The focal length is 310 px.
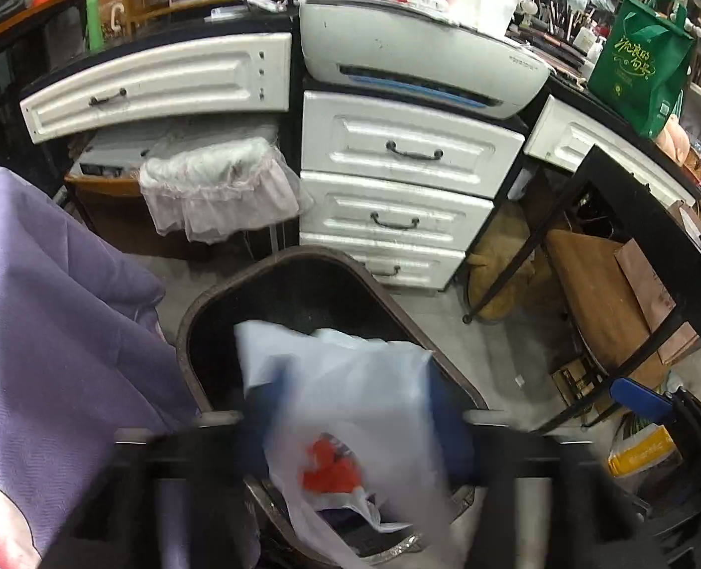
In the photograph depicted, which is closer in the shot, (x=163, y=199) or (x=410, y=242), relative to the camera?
(x=163, y=199)

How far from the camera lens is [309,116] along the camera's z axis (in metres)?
0.48

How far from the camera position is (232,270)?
934 millimetres

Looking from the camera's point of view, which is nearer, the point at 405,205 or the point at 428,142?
the point at 428,142

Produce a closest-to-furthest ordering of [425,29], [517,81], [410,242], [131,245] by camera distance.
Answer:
[425,29]
[517,81]
[410,242]
[131,245]

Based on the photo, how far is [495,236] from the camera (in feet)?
2.71

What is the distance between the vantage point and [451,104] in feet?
1.45

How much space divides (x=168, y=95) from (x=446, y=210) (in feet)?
2.07

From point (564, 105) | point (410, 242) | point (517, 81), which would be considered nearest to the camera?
point (517, 81)

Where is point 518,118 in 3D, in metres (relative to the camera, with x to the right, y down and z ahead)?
(0.336, -0.333, 0.479)

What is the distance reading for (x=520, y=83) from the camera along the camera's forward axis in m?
0.36

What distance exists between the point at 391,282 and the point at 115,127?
3.173 ft

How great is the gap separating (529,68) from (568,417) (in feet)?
2.29

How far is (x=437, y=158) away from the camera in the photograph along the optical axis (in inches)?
21.02

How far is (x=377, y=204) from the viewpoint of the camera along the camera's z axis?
2.106 ft

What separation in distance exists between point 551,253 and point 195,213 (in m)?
0.79

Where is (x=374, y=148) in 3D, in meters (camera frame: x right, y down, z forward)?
(0.044, -0.257, 0.536)

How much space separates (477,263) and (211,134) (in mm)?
782

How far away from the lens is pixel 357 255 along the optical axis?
2.575 ft

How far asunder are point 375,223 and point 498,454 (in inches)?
25.66

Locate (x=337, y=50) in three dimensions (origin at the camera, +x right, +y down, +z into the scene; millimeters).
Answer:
(-20, -350, 360)

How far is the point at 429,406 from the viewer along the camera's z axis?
0.10 m

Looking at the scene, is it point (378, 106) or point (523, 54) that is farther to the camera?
point (378, 106)
